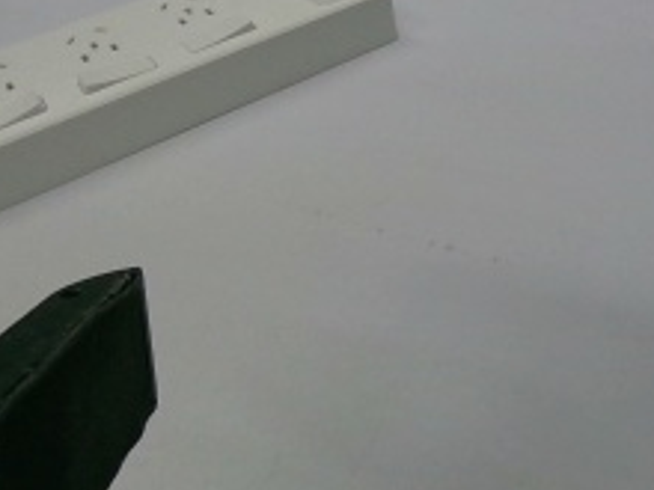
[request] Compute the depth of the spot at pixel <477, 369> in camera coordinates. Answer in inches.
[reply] The spot at pixel <477, 369> sits about 6.2 in away.
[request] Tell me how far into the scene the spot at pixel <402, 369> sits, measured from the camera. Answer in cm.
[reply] It's 16.2 cm away.
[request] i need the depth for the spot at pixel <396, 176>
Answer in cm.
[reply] About 22.1 cm.
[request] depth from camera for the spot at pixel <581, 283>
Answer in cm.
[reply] The camera is 17.1 cm from the spot at pixel <581, 283>.
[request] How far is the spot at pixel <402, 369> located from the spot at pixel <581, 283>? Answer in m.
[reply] About 0.055 m, straight-line.
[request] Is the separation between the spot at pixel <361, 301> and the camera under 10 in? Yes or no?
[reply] Yes
